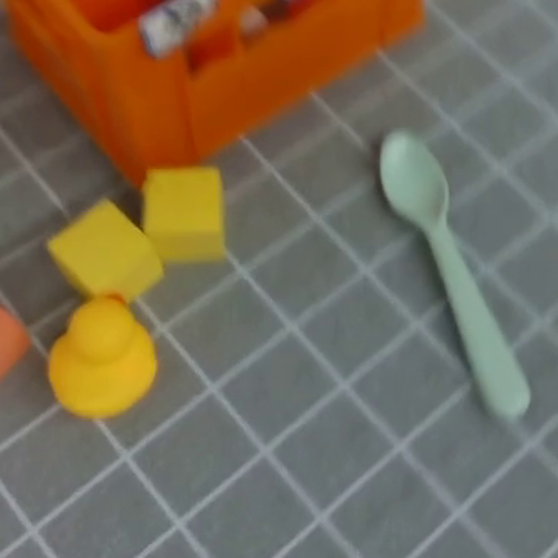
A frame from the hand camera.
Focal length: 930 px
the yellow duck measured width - 2.0 inches
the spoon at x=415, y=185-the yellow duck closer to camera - the yellow duck
